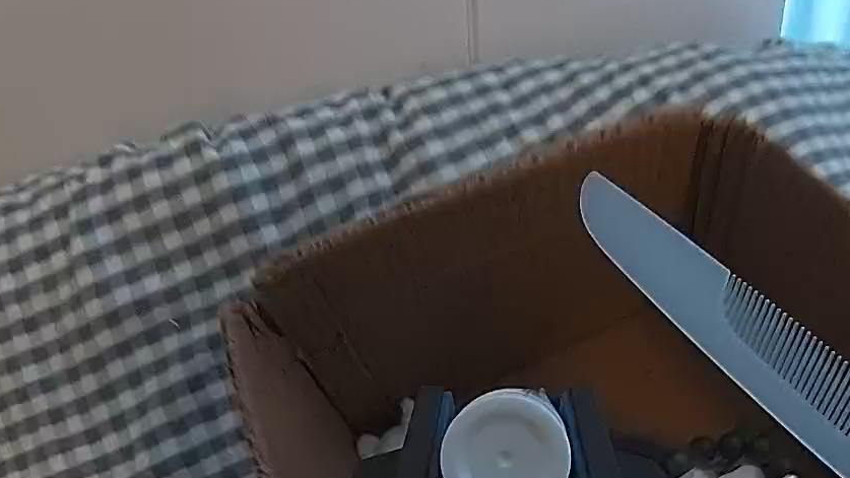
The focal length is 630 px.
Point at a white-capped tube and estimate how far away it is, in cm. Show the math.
Location: (508, 456)
Edge pixels: (442, 470), (569, 442)
Size in pixels = √((569 − 442)² + (470 − 442)²) = 130 px
Physical size ≈ 1.9 cm
Distance = focal length × physical size ÷ size in pixels = 630 × 1.9 ÷ 130 = 9.2 cm
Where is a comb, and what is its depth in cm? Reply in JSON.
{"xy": [729, 324], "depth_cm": 15.6}
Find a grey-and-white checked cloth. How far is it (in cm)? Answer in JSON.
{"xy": [18, 314], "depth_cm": 28.5}
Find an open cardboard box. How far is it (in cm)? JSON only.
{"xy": [425, 263], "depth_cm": 26.1}
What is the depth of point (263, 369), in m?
0.224
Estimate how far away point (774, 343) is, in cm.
14.6
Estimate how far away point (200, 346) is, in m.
0.319
